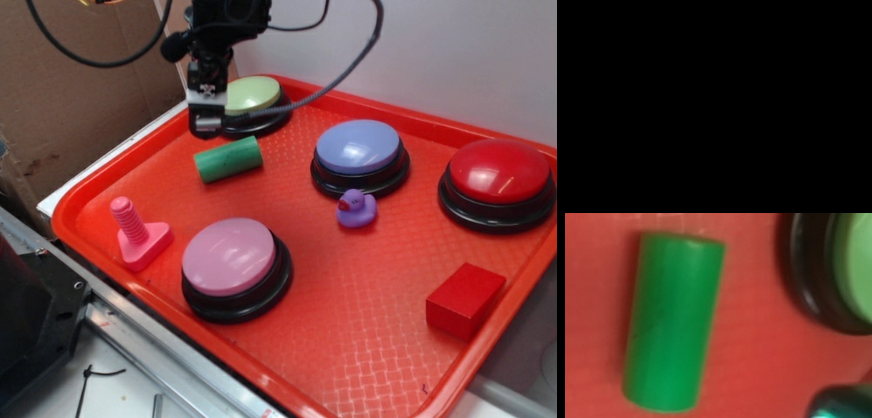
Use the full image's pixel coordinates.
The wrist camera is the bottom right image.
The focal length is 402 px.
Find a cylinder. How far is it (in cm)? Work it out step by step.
Pixel: (672, 321)
Opposite edges: (658, 412), (684, 234)
Size in pixels = sqrt((684 - 658)^2 + (412 - 234)^2) = 180 px
Real size: about 6.1 cm
Depth = focal length * real size / size in pixels = 402 * 6.1 / 180 = 13.6 cm
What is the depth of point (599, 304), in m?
0.15
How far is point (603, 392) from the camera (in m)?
0.16
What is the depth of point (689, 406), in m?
0.14
